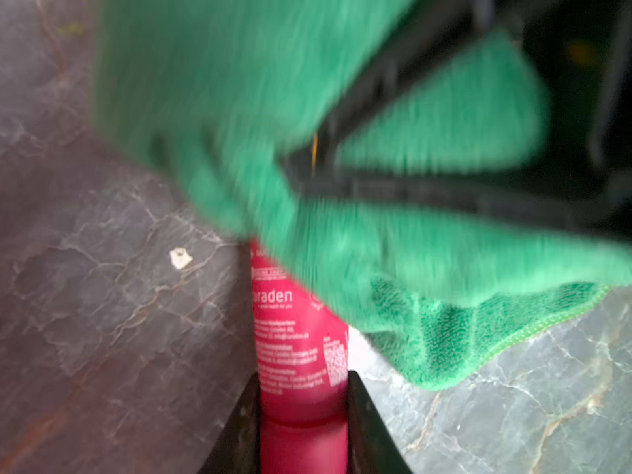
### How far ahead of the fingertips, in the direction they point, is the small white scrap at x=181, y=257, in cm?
2.1 centimeters

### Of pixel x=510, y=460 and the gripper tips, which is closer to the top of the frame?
the gripper tips

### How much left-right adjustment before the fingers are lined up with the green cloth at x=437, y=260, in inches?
right: 1.4 inches

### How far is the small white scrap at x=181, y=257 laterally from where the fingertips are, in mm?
left: 45 millimeters

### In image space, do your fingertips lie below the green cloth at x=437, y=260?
yes

